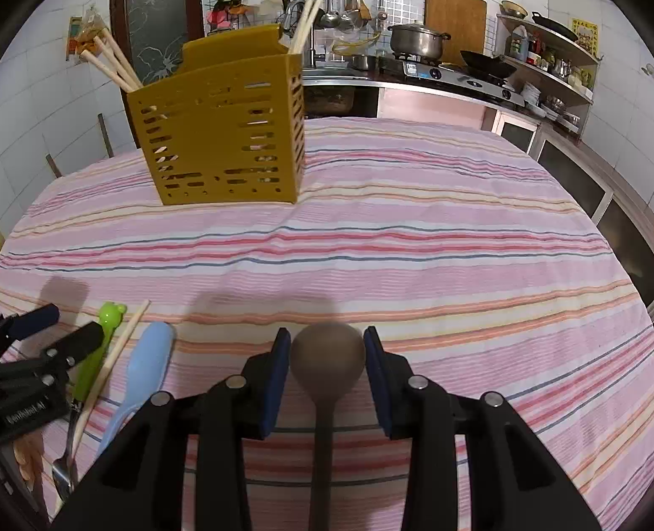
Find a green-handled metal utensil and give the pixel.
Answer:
[95,360]

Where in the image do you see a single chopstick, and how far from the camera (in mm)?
(118, 348), 122 mm

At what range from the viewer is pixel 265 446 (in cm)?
9.8

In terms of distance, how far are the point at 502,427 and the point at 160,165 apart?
29.2 centimetres

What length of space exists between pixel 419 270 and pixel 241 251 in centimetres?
12.5

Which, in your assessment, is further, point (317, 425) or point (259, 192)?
point (259, 192)

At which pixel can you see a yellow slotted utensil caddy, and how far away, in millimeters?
(224,145), 186 millimeters

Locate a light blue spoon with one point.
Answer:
(150,360)

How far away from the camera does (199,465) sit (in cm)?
4.0

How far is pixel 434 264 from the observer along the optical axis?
0.561 feet

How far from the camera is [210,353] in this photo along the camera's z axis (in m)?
0.129

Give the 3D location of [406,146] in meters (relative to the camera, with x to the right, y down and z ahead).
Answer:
(0.101, -0.151, 0.294)

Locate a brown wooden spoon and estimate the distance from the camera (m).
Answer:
(324, 415), 0.102 m

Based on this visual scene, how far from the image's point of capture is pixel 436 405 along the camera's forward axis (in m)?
0.063

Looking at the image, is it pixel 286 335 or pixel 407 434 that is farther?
pixel 286 335

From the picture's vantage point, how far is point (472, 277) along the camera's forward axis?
0.163 meters

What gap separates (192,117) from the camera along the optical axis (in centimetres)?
16.4

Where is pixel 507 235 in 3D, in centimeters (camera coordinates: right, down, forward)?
(16.3, -2.7, 19.1)

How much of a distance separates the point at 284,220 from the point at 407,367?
15.0cm

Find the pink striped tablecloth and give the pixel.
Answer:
[408, 251]

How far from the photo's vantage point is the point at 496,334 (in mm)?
133

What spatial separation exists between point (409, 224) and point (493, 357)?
119 millimetres

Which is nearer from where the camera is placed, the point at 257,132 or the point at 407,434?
the point at 407,434
